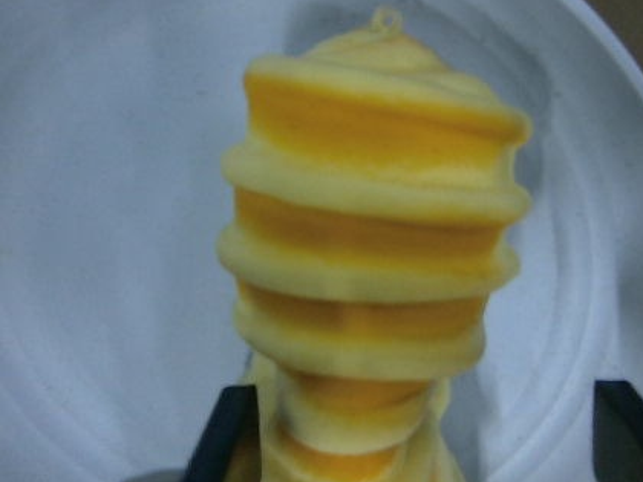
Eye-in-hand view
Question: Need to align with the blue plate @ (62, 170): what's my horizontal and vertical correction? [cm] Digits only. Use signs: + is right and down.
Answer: [-8.9, -5.2]

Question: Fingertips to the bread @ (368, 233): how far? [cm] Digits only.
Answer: 5.6

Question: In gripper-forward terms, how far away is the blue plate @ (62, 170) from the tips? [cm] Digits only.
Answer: 2.5

